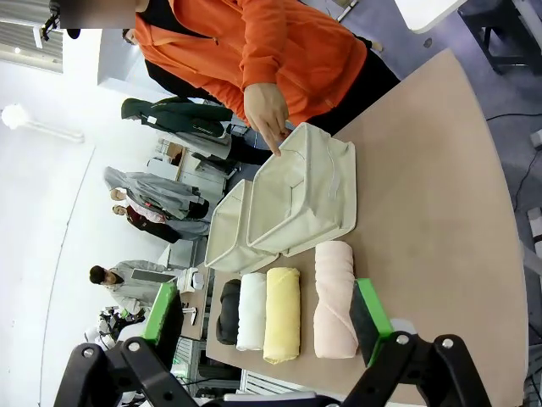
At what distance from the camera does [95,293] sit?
4.47 meters

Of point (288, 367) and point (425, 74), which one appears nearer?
point (425, 74)

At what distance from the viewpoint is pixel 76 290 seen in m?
4.32

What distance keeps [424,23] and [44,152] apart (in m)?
6.21

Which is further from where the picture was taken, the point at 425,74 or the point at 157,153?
the point at 157,153

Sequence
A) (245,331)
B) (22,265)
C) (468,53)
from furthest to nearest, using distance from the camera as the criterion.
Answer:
(22,265) → (468,53) → (245,331)

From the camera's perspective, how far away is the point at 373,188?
0.58 m

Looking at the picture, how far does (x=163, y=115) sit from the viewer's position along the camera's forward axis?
2.37m

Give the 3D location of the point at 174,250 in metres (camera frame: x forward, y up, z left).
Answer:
(4.225, -0.582, 1.394)

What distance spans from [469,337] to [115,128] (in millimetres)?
5999

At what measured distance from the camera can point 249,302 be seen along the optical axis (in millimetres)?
784

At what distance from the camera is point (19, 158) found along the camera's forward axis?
4303mm

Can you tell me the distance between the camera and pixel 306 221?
588 mm

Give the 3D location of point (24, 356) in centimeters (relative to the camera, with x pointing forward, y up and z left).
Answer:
(341.4, -239.0, 403.5)

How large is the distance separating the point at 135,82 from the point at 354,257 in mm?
4600

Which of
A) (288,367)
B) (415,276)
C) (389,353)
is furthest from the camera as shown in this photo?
(288,367)

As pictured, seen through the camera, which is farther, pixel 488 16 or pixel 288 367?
pixel 488 16

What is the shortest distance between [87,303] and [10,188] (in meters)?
2.53

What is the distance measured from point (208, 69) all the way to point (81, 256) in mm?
5025

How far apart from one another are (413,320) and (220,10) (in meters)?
0.81

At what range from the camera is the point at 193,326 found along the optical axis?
216.1 centimetres

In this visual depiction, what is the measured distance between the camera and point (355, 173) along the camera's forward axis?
25.08 inches

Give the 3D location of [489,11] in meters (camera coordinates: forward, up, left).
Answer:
(0.850, 0.825, -0.909)
